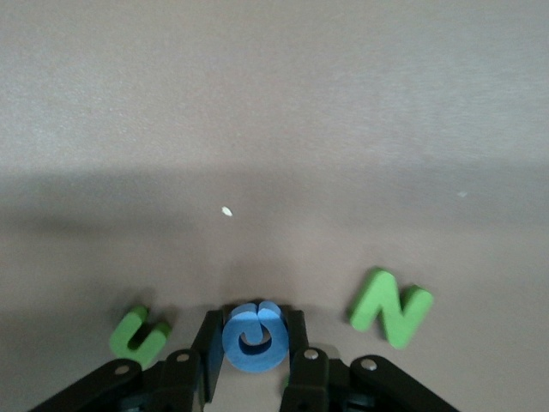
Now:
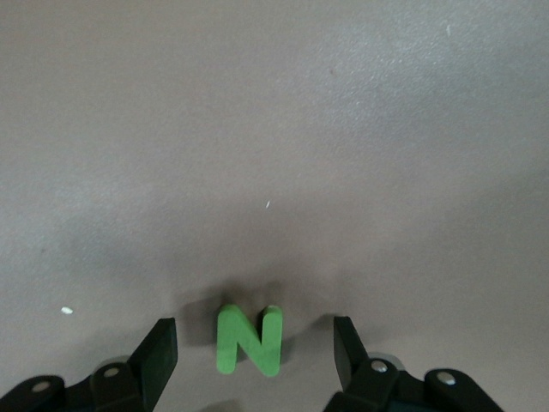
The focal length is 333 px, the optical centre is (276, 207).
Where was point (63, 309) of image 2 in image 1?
[223, 209]
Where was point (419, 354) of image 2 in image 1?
[523, 381]
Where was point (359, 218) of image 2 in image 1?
[535, 240]
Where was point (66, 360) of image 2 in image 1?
[201, 257]
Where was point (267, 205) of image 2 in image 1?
[463, 195]
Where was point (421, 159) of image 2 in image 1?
out of view
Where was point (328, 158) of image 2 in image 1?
[537, 175]
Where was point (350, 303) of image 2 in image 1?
[488, 311]
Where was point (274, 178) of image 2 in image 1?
[481, 172]
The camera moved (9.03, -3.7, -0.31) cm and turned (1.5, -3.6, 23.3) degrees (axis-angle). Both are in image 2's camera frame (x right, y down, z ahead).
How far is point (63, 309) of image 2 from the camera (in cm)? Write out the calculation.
Match in image 1: (223, 209)
Lens distortion: small
Without the rotation = (223, 209) rotated by (-1.5, 3.6, -23.3) degrees = (250, 234)
Shift in x = 250 - 63 = 187 px
Pixels from centre = 250 - 276 = -26 px
Depth = (focal length * move right - pixels from centre * move ahead) / shift = (333 * 9.03 - (-26) * (-0.31)) / 187 = (3006.99 - 8.06) / 187 = 2998.93 / 187 = 16.0 cm
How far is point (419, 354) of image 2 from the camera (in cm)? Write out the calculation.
Match in image 1: (523, 381)
Lens distortion: small
Without the rotation = (523, 381) rotated by (-1.5, 3.6, -23.3) degrees = (615, 278)
Shift in x = 615 - 419 = 196 px
Pixels from centre = 615 - 276 = 339 px
Depth = (focal length * move right - pixels from centre * move ahead) / shift = (333 * 9.03 - 339 * (-0.31)) / 196 = (3006.99 - (-105.09)) / 196 = 3112.08 / 196 = 15.9 cm
